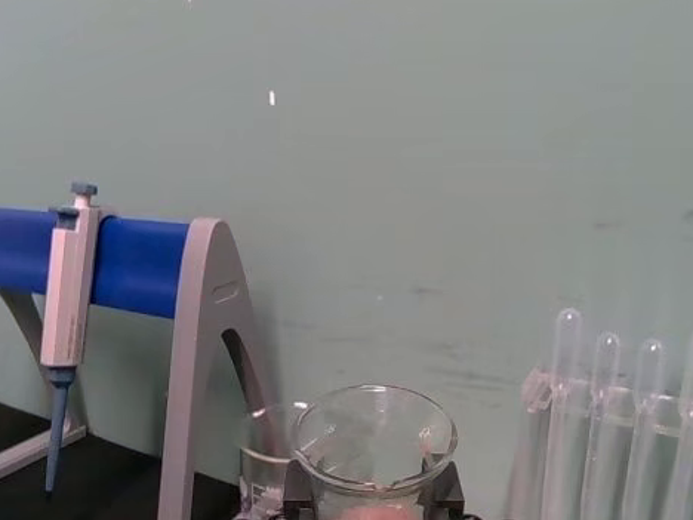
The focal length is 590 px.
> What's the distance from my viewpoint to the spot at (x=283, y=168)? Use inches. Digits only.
18.6
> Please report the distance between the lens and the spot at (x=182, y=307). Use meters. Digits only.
0.397
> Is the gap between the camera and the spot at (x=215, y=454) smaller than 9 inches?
No
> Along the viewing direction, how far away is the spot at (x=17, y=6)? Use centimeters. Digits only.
59.4
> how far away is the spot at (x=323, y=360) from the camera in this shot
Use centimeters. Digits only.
48.7
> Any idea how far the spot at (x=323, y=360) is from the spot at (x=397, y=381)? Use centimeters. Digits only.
6.8
